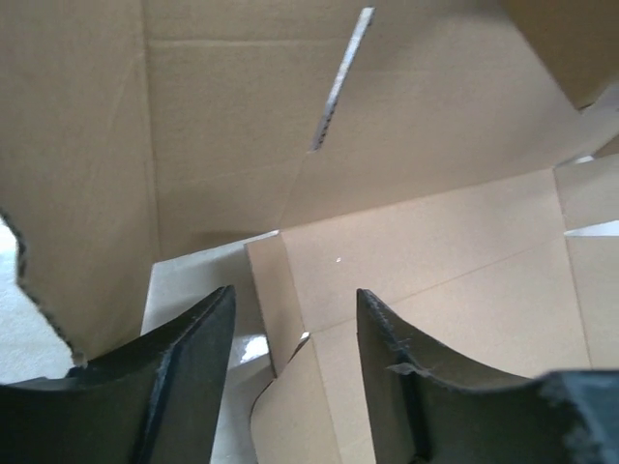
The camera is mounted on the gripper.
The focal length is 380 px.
Input: From the camera, how far is the point at (541, 304)? Roughly is fine.
Output: ~30 centimeters
Input: So how far is the point at (256, 419) from the point at (178, 381)? Roughly is fine.
Output: ~12 centimeters
Input: what depth is the point at (178, 381) at
Roughly is fine.
Output: ~9 centimeters
Input: Find the real distance, not the image one, between the point at (317, 293) and the point at (541, 304). Roughly is fine.
Output: ~20 centimeters
